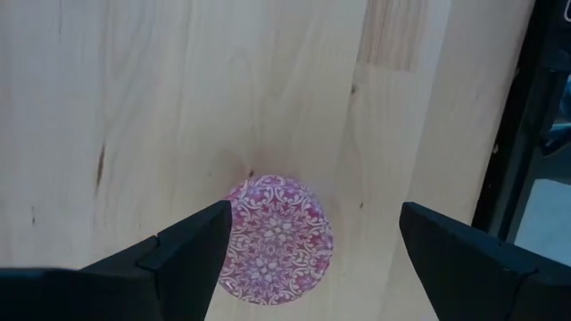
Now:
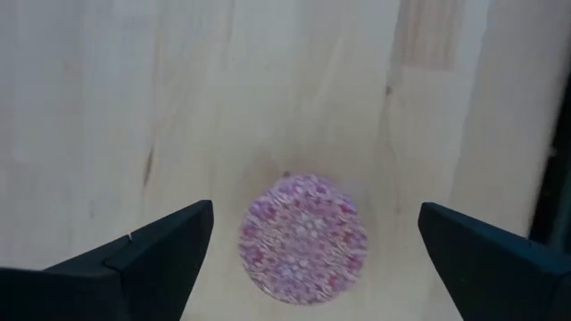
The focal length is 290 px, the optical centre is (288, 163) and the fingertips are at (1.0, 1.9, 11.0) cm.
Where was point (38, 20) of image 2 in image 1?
out of view
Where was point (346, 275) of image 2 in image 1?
[313, 275]
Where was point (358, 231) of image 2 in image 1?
[324, 233]
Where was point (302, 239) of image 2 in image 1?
[270, 243]
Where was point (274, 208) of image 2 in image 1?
[242, 214]
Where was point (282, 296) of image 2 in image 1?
[251, 298]
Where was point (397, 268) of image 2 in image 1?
[359, 260]
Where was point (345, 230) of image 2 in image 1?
[312, 233]
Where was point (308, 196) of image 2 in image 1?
[276, 201]
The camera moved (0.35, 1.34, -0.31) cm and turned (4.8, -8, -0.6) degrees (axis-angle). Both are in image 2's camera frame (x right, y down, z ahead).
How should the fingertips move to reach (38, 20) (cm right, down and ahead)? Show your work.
In image 1: out of view, so can't triangulate
Depth by eye ≈ 18.1 cm
Right of the camera ≈ -15.8 cm
Down from the camera ≈ -9.1 cm
From the fingertips = (right, down, depth) − fingertips = (-15.8, -9.1, 18.1) − (1.0, 1.9, 11.0) = (-16.8, -11.0, 7.1) cm
If I closed now, would that point be between the fingertips? no
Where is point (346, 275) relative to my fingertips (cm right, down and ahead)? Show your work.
In image 1: (313, 275)
Lens distortion: small
With the camera's turn undone = (313, 275) rotated by (-4.8, 8, 0.6) degrees = (355, 307)
Parallax in y = 307 − 275 = 32 px
Pixels from centre = 307 − 163 = 144 px
Depth = (focal length × move down − pixels from centre × move ahead) / parallax = (290 × 1.34 − 144 × (-0.31)) / 32 = (388.6 − (-44.64)) / 32 = 433.24 / 32 = 13.5 cm
Right of the camera = (x − centre x) × depth / focal length = (346 − 288) × 13.5 / 290 = 2.7 cm
Down from the camera = (y − centre y) × depth / focal length = (275 − 163) × 13.5 / 290 = 5.2 cm
From the fingertips = (right, down, depth) − fingertips = (2.7, 5.2, 13.5) − (1.0, 1.9, 11.0) = (1.7, 3.3, 2.5) cm
If I closed now, would that point be between the fingertips? no
